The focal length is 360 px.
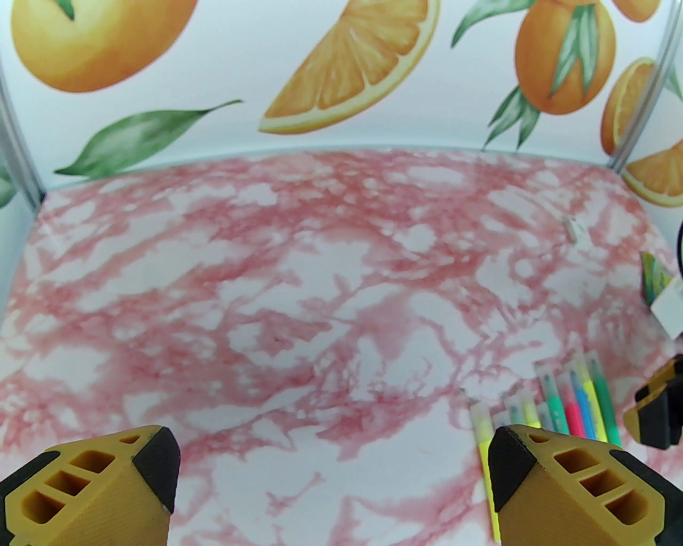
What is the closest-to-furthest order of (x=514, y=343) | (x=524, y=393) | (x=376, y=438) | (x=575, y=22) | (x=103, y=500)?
(x=103, y=500) < (x=376, y=438) < (x=524, y=393) < (x=514, y=343) < (x=575, y=22)

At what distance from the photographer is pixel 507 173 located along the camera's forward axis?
497mm

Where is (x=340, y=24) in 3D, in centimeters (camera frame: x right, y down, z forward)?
(1.1, -30.8, 36.1)

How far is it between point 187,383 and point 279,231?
185 millimetres

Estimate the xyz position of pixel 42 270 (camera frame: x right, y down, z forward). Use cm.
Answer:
(-34.4, -0.6, 32.2)

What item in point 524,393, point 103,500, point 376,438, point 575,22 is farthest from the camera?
point 575,22

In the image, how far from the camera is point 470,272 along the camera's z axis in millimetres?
370

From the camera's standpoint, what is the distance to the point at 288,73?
40.8 cm

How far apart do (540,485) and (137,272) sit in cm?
37.4

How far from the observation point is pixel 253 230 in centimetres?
38.0

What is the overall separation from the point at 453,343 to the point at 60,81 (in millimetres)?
567

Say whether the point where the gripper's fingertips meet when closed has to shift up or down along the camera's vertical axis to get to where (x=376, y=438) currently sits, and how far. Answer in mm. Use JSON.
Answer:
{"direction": "down", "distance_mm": 82}

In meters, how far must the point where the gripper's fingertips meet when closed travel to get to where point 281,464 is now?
0.18

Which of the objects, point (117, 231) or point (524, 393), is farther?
point (117, 231)

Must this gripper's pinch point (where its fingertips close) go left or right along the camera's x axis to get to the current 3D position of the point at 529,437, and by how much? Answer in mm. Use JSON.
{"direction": "right", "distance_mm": 58}

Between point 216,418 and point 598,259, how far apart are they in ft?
1.69

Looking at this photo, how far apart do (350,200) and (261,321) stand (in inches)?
7.32

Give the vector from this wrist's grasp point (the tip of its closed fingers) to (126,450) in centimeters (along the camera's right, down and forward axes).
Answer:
(-4.6, -0.2, -2.1)

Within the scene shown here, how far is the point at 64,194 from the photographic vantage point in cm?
39.8

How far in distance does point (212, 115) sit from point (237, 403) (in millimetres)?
365

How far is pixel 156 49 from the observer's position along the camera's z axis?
1.088 ft

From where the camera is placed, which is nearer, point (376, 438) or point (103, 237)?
point (376, 438)

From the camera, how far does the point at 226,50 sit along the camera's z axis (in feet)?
1.19

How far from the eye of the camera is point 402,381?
0.29 metres

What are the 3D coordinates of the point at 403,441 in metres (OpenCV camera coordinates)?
(0.058, 0.132, 0.262)

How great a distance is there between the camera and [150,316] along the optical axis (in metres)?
0.31

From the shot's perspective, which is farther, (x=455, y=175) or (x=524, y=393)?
(x=455, y=175)
